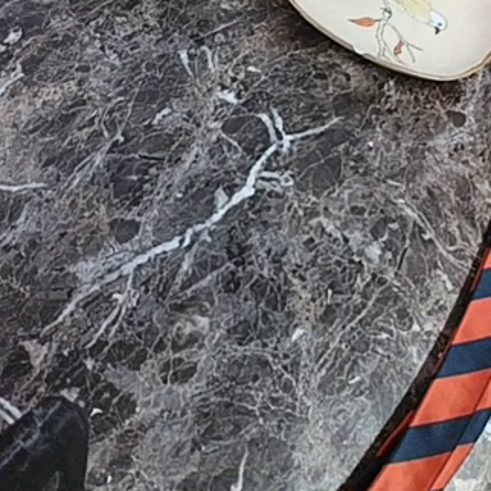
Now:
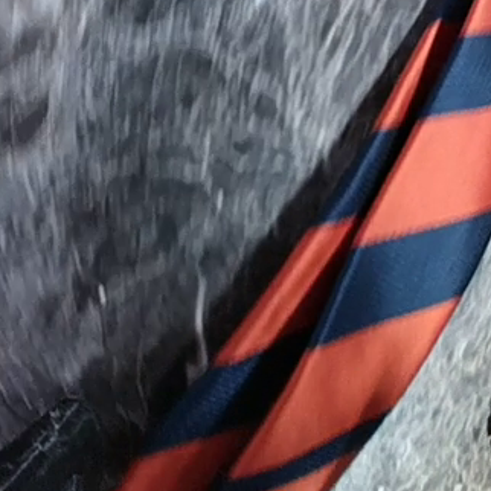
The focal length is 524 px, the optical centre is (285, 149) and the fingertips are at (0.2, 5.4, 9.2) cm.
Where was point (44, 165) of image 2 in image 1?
[190, 391]
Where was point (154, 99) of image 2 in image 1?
[241, 374]
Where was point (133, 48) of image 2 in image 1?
[236, 350]
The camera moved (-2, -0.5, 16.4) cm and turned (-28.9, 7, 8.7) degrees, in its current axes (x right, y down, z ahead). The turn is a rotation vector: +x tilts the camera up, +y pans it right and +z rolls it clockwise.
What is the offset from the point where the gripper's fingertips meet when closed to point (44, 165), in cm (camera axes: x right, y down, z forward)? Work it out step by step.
Match in image 1: (190, 391)
Lens distortion: large, but it mostly cancels out here
With the camera's turn undone = (190, 391) rotated by (28.9, -7, -8.7) degrees = (150, 130)
Shift in x = 150 − 44 = 106 px
Pixels from centre = 150 − 285 = -135 px
Depth = (focal length × move right − pixels from centre × move ahead) ÷ shift = (524 × (-2) − (-135) × 16.4) ÷ 106 = (-1048 − (-2214)) ÷ 106 = 1166 ÷ 106 = 11.0 cm
Right of the camera ≈ -5.4 cm
Down from the camera ≈ 0.3 cm
From the fingertips = (right, down, depth) − fingertips = (-5.4, 0.3, 11.0) − (0.2, 5.4, 9.2) = (-5.6, -5.1, 1.8) cm
Would the fingertips close on that exact spot? no
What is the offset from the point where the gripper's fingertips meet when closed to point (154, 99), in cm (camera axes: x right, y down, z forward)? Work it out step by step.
Match in image 1: (241, 374)
Lens distortion: large, but it mostly cancels out here
With the camera's turn undone = (241, 374) rotated by (28.9, -7, -8.7) degrees = (194, 107)
Shift in x = 194 − 154 = 40 px
Pixels from centre = 194 − 285 = -91 px
Depth = (focal length × move right − pixels from centre × move ahead) ÷ shift = (524 × (-2) − (-91) × 16.4) ÷ 40 = (-1048 − (-1492.4)) ÷ 40 = 444.4 ÷ 40 = 11.1 cm
Right of the camera = (x − centre x) × depth ÷ focal length = (154 − 285) × 11.1 ÷ 524 = -2.8 cm
Down from the camera = (y − centre y) × depth ÷ focal length = (99 − 149) × 11.1 ÷ 524 = -1.1 cm
From the fingertips = (right, down, depth) − fingertips = (-2.8, -1.1, 11.1) − (0.2, 5.4, 9.2) = (-3.0, -6.5, 1.9) cm
Would the fingertips close on that exact spot? no
